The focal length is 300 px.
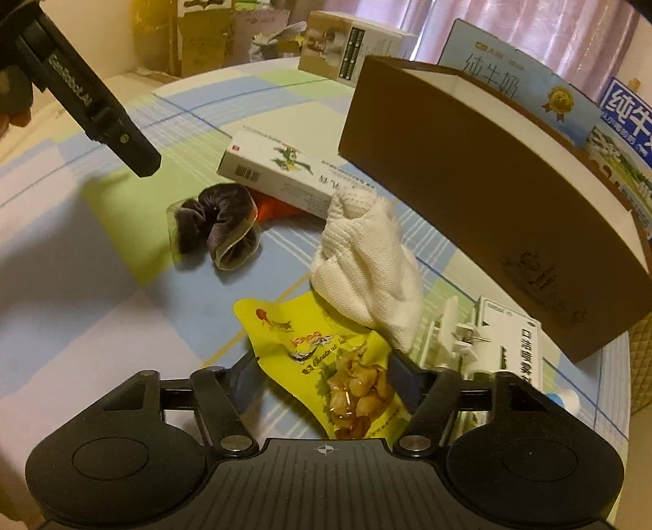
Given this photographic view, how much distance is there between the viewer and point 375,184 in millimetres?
291

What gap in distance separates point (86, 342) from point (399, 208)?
276mm

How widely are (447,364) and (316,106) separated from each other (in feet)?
1.280

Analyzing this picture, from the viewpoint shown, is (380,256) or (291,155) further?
(291,155)

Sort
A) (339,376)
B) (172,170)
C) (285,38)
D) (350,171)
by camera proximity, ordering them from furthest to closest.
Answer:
(285,38), (350,171), (172,170), (339,376)

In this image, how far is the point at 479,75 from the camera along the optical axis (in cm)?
35.0

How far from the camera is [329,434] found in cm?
13.2

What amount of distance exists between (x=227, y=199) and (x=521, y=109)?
0.420 meters

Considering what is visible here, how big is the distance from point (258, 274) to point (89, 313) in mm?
118

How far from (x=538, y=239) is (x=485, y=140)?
0.088 meters

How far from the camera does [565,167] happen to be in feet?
1.026

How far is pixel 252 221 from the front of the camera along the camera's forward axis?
188mm

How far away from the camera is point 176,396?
0.081m

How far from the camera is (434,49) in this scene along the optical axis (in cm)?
103.2

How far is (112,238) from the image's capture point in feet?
0.613

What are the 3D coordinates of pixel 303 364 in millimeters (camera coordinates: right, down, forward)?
(-11, 41, 149)

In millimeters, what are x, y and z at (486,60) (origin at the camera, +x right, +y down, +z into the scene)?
(246, -339, 326)

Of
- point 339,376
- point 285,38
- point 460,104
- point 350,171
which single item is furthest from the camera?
point 285,38

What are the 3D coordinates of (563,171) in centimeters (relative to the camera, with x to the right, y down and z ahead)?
(34.2, -16.0, 31.8)

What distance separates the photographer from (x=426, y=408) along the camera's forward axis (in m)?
0.071

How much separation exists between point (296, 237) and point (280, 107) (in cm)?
25.1

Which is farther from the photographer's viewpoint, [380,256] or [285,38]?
[285,38]
